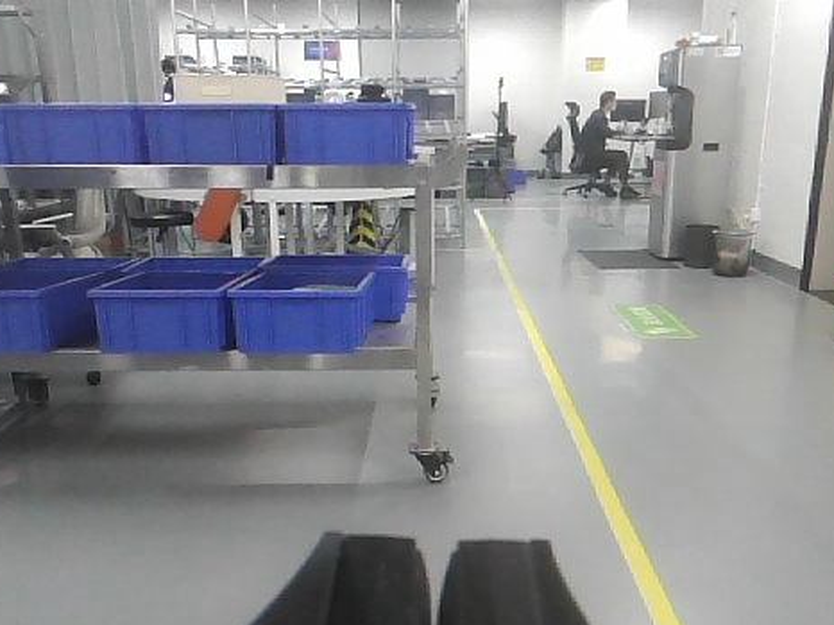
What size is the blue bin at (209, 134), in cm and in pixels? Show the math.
Actual span ≈ 32.8 cm
Edge pixels: (145, 134), (274, 134)
Apparent span = 274 - 145 = 129 px
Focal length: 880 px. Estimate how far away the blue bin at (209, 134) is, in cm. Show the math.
Depth = focal length * actual span / apparent span = 880 * 32.8 / 129 = 223.8 cm
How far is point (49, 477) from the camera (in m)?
2.487
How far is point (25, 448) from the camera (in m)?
2.699
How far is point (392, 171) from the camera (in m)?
2.255
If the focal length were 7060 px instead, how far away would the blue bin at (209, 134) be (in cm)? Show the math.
Depth = focal length * actual span / apparent span = 7060 * 32.8 / 129 = 1795.1 cm
